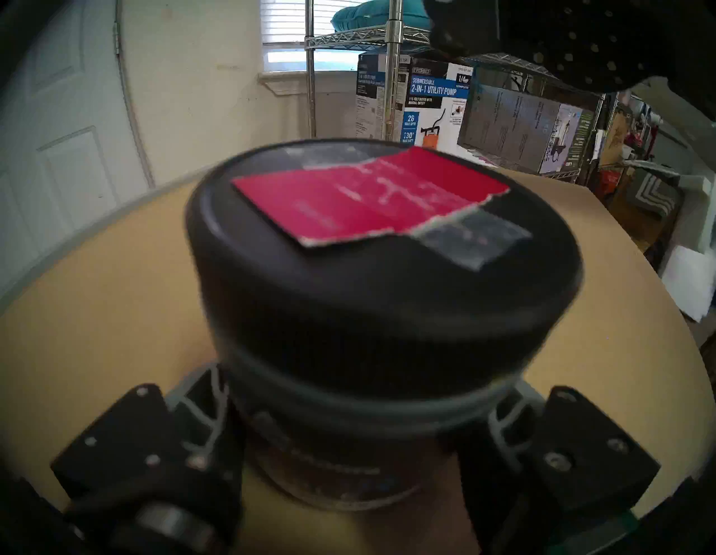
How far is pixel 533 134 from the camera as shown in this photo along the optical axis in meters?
0.989

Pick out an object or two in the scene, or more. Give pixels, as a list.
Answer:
- black lid (384, 279)

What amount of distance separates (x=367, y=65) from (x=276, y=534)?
0.858 metres

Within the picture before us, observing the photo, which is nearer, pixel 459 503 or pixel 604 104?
pixel 459 503

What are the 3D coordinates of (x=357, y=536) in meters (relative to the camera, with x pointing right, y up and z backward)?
(0.000, -0.077, -0.068)

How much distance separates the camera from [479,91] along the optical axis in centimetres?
113.3

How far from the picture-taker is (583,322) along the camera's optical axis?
0.462 ft

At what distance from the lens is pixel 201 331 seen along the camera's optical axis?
126 millimetres

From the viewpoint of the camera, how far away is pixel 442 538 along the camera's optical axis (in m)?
0.068

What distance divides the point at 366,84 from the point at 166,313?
76.8cm

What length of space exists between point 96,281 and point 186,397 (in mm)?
142

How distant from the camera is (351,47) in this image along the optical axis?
67.0 cm

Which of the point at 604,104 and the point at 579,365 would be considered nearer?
the point at 579,365

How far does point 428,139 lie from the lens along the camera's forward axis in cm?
67.1

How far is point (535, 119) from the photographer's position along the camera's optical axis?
957 mm

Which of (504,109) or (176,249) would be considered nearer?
(176,249)

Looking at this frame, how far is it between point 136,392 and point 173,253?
135mm

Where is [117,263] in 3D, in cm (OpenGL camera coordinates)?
(-16.1, 0.8, -16.2)
